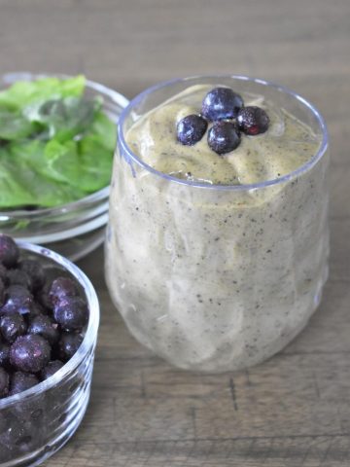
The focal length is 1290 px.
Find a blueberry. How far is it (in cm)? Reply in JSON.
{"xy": [30, 353], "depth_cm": 46.2}
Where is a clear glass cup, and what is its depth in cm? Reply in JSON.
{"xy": [216, 248], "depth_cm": 47.4}
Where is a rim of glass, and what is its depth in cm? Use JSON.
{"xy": [224, 188], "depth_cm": 46.0}
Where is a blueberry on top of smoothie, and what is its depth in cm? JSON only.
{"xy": [222, 104], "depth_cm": 48.1}
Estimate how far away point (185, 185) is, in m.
0.463
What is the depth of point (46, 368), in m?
0.466
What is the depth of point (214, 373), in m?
0.518
